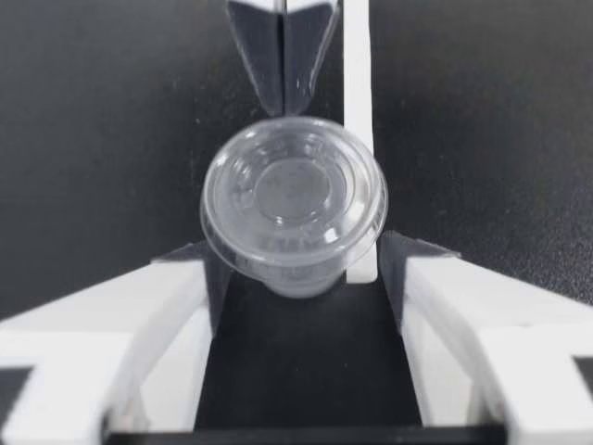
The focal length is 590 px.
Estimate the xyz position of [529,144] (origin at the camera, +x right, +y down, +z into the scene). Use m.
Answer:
(0.065, -0.023, 0.178)

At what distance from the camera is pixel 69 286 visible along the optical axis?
0.17 metres

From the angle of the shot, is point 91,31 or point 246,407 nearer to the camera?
point 246,407

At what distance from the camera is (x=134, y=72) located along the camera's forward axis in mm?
195

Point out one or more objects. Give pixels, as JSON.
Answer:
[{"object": "lid", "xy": [291, 190]}]

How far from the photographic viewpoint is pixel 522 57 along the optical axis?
190mm

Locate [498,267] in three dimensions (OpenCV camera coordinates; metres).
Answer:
(0.051, 0.013, 0.163)

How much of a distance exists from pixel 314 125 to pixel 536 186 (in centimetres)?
8.1

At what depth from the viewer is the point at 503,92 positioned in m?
0.19

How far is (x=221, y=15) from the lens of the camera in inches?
7.98

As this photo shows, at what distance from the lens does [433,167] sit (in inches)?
6.95

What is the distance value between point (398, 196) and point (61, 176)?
103 mm

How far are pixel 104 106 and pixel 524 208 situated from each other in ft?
0.44

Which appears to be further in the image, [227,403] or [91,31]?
[91,31]

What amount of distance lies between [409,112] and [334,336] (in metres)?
0.07

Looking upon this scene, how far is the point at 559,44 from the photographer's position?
0.629ft

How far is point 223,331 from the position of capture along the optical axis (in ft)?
0.53
